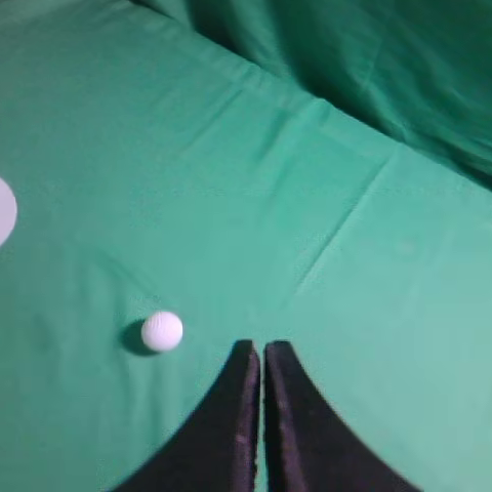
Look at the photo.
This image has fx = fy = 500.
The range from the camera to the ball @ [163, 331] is 49.9 cm.
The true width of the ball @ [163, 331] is 4.0 cm.
